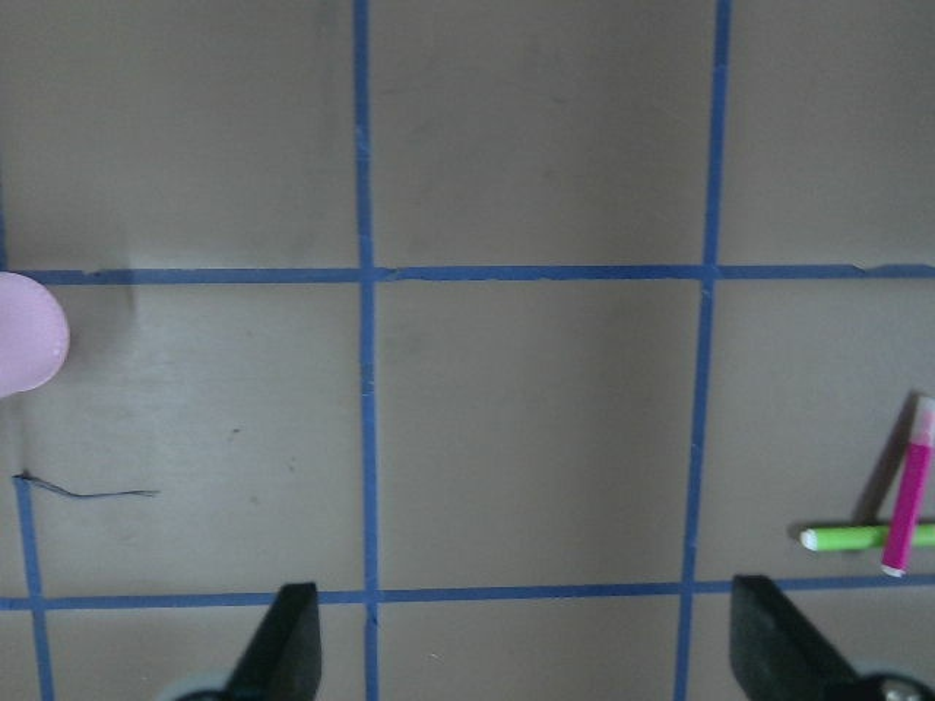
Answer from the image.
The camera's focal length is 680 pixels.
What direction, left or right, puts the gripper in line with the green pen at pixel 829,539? right
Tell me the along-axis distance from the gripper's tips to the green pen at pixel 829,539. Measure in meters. 0.330
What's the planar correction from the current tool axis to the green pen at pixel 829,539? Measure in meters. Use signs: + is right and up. (0.252, -0.119)
